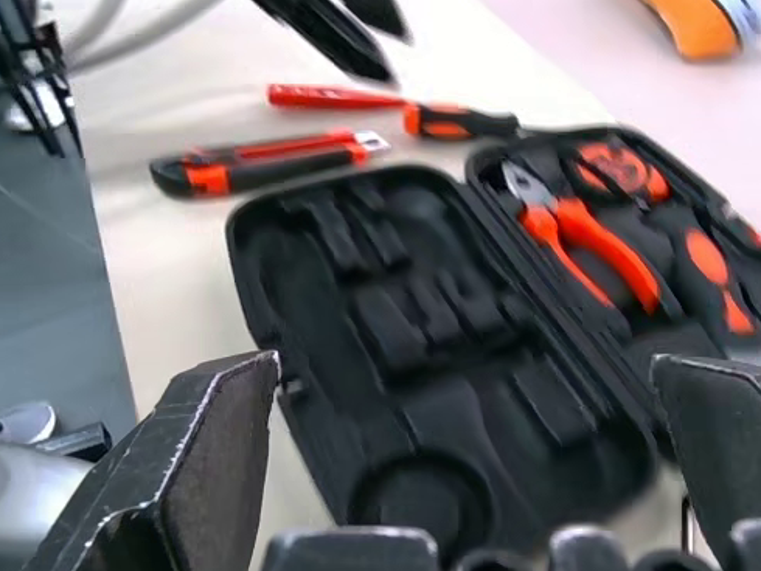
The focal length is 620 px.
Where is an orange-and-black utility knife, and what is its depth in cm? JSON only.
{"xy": [213, 171], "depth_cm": 38.3}
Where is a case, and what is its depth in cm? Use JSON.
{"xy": [469, 402], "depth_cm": 27.4}
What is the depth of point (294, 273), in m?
0.338
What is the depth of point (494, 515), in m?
0.241
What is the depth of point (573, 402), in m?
0.285
